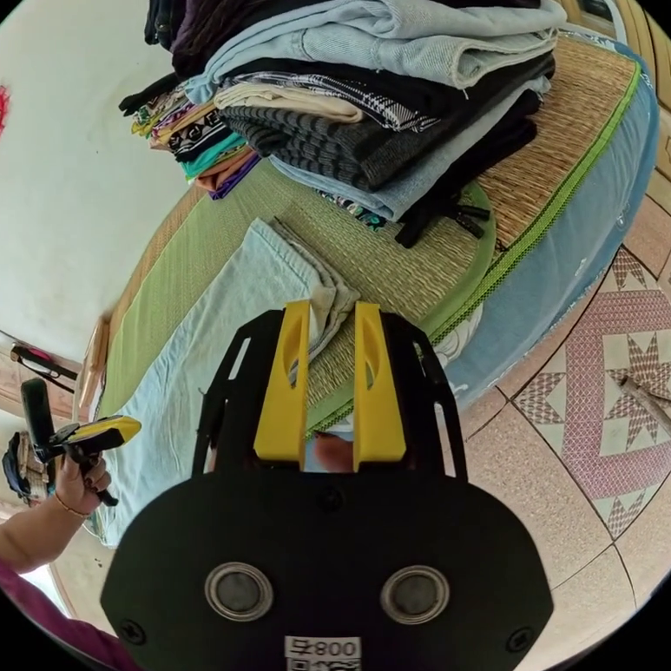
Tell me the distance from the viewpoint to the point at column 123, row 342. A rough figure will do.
68 cm.
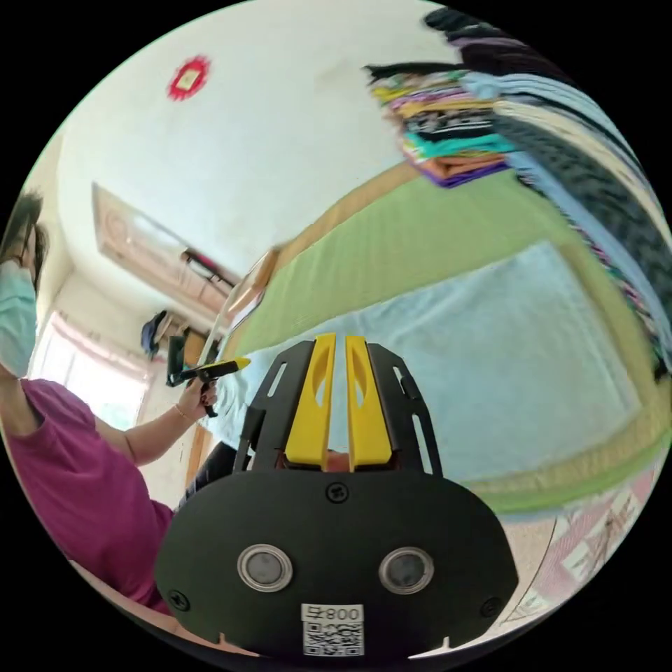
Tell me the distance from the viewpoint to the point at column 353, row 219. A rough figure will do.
62 cm.
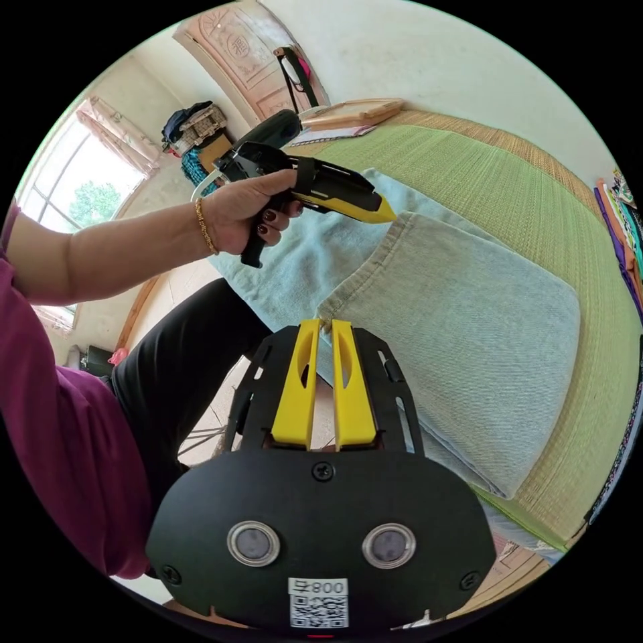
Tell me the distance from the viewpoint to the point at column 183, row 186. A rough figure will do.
174 cm.
